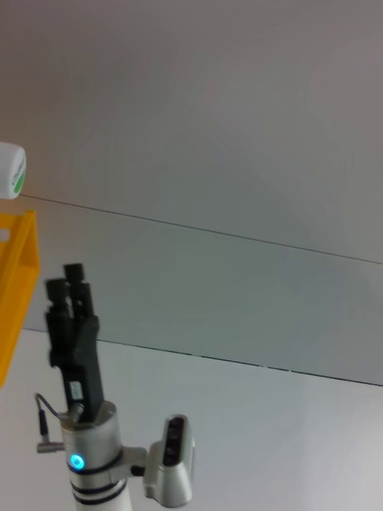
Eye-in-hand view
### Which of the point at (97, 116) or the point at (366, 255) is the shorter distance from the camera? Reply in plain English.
Between the point at (97, 116) and the point at (366, 255), the one closer to the camera is the point at (97, 116).

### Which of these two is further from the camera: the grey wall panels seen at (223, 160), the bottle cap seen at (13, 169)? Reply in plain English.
Ranking the grey wall panels seen at (223, 160) and the bottle cap seen at (13, 169) by depth, the farther comes out as the grey wall panels.

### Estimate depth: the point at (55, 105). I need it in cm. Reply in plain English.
The camera is separated from the point at (55, 105) by 55.7 centimeters.

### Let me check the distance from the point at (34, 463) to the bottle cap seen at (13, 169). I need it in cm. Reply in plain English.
As the crow flies, the point at (34, 463) to the bottle cap seen at (13, 169) is 75.4 centimeters.

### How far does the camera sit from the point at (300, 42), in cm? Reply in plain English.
From the look of it, the point at (300, 42) is 47.5 centimeters from the camera.

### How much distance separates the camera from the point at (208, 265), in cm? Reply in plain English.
From the lens, the point at (208, 265) is about 77.2 centimeters away.

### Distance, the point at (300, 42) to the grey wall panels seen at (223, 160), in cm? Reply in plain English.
Between the point at (300, 42) and the grey wall panels seen at (223, 160), the distance is 16.7 centimeters.

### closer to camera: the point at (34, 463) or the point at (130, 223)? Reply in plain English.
Of the point at (34, 463) and the point at (130, 223), the lower depth value goes to the point at (130, 223).

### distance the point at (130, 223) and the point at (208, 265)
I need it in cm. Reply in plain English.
The estimated distance from the point at (208, 265) to the point at (130, 223) is 14.8 centimeters.

